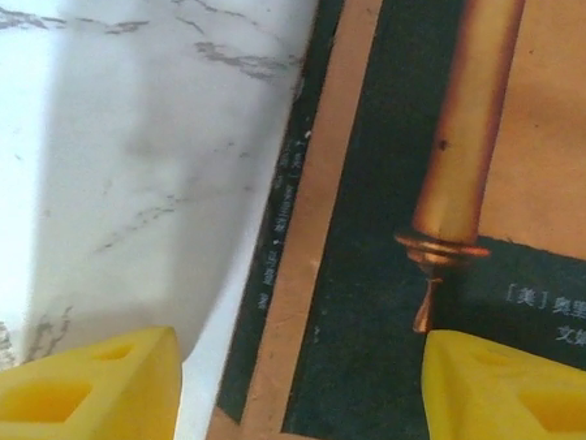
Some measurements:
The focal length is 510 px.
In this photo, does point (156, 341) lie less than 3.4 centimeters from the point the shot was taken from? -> No
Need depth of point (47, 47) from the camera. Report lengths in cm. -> That's 8.2 centimeters.
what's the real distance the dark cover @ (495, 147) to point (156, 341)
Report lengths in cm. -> I'd say 7.3 centimeters.
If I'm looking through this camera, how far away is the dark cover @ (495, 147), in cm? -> 10.0 centimeters.
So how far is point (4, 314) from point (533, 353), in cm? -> Best guess: 9.6 centimeters.
